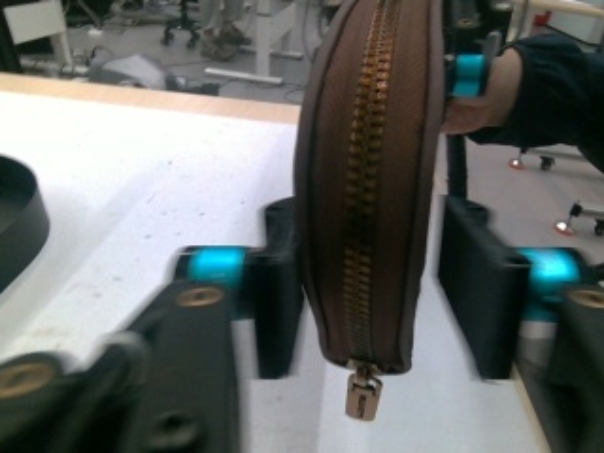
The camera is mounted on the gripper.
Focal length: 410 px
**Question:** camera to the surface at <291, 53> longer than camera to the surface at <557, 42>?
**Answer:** Yes.

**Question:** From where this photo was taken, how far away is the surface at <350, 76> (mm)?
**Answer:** 82 millimetres.

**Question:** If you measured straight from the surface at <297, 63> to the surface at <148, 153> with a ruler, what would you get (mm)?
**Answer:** 2952 millimetres.

